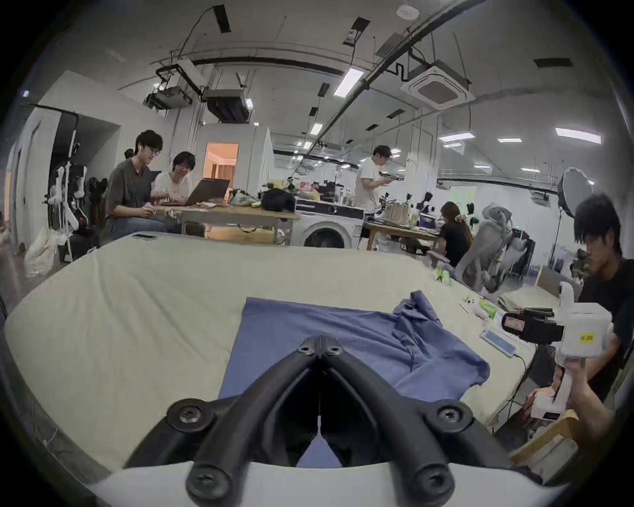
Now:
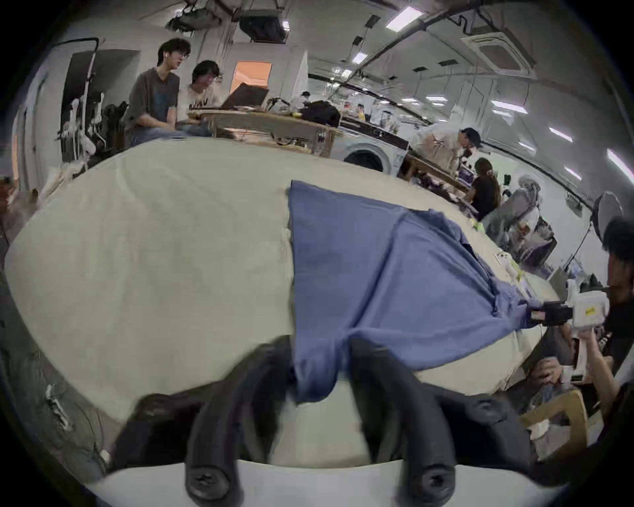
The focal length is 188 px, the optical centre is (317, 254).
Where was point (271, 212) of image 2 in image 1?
[218, 331]
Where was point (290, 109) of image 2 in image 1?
[249, 199]
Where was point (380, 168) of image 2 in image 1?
[341, 243]
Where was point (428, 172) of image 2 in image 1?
[390, 232]
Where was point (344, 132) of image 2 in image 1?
[301, 215]
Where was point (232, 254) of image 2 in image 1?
[186, 374]
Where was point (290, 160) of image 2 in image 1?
[249, 260]
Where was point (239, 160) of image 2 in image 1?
[199, 268]
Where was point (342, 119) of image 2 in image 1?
[297, 203]
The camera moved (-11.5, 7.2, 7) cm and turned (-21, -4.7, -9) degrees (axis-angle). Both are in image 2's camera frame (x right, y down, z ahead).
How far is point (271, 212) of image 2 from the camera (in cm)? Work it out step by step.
Match in image 1: (218, 331)
Lens distortion: too large to triangulate
Estimated depth: about 32.6 cm
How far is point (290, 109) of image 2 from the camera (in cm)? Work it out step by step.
Match in image 1: (249, 199)
Lens distortion: too large to triangulate
Estimated depth: about 107.2 cm
